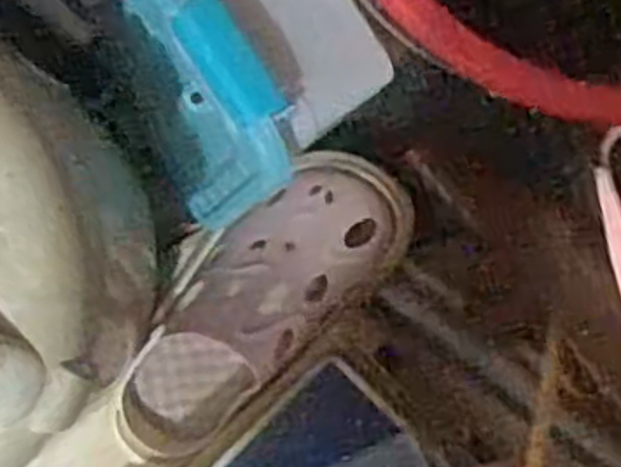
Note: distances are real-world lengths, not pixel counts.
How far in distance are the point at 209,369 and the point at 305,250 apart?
0.347ft

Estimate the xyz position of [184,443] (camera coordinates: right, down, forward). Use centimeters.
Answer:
(-8.4, 14.0, 70.9)

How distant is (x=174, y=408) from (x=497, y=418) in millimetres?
208

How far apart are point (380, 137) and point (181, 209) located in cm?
13.9

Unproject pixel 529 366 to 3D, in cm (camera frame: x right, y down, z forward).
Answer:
(13.9, 8.5, 69.2)

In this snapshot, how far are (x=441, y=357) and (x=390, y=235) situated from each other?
0.276 ft

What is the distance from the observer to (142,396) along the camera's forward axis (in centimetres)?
68.7

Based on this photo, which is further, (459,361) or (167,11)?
(459,361)

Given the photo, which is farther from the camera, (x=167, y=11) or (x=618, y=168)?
(x=618, y=168)

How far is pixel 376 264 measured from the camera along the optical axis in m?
0.66

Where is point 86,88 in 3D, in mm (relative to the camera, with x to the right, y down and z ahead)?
(-139, -89, 667)

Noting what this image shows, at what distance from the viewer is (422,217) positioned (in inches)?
27.14

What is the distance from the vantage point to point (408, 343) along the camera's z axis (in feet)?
2.20

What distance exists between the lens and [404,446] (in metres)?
0.59

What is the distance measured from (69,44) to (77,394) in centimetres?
25.4

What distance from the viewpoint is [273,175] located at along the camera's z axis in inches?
21.14

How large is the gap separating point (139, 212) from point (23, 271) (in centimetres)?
21.5

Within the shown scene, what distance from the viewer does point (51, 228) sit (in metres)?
0.49

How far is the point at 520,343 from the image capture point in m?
0.69

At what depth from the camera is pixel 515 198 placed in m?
0.70

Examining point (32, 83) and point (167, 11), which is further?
point (32, 83)
